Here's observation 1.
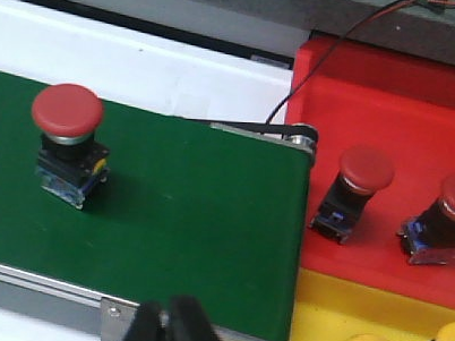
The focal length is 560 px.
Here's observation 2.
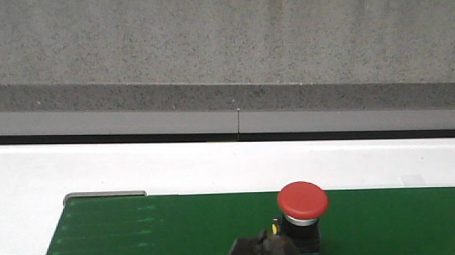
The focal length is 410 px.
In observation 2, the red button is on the right.
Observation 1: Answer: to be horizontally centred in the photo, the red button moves right.
